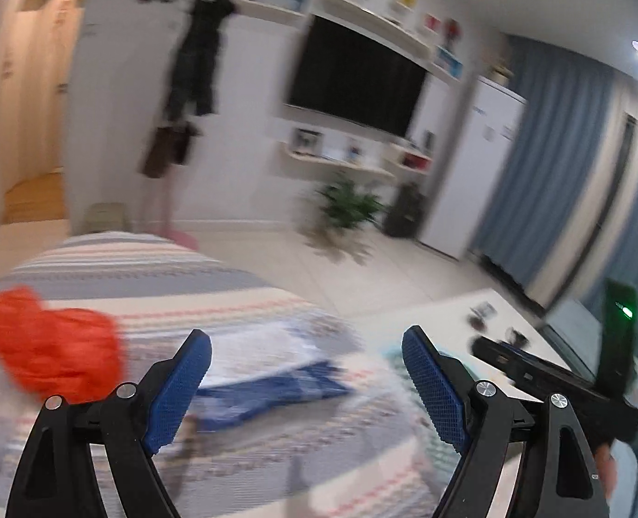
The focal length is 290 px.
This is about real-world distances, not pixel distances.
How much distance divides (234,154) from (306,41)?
2.737ft

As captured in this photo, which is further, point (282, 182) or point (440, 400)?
point (282, 182)

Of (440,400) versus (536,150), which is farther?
(536,150)

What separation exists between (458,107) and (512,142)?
24.46 inches

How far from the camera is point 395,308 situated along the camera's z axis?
167.5 cm

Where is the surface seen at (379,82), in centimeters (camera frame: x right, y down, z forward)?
(42.9, -121.8, 166.4)

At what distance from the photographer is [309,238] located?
2.087m

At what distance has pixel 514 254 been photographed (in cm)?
219.2

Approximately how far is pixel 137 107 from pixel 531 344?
2.306 meters

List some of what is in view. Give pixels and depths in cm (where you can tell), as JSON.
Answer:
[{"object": "crumpled orange bag", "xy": [54, 345]}, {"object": "blue-and-white carton", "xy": [271, 382], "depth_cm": 18.9}]

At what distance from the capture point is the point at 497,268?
244.8 cm

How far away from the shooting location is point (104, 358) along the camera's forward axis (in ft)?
0.540

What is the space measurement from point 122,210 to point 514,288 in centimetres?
322.6

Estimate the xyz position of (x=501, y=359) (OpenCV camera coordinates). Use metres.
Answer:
(0.146, 0.080, 0.181)

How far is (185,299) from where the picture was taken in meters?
0.298

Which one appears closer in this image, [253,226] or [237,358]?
[237,358]

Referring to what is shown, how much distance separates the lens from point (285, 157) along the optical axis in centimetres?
178.4

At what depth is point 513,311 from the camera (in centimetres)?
120.4
